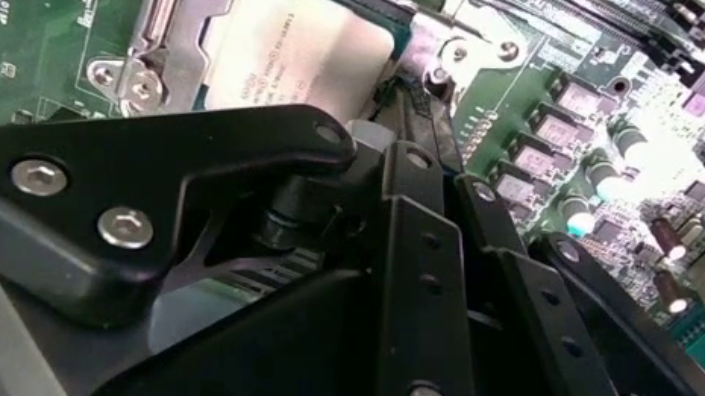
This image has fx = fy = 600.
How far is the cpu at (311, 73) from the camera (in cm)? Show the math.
Real span ≈ 4.1 cm
Edge pixels: (219, 32), (367, 98)
Span in the image = √((367 - 219)² + (98 - 32)²) = 162 px
Depth = focal length · real span / span in the image = 600 · 4.1 / 162 = 15.2 cm
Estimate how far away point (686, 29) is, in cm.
14.1
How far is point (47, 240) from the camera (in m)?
0.068
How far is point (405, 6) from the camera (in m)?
0.150
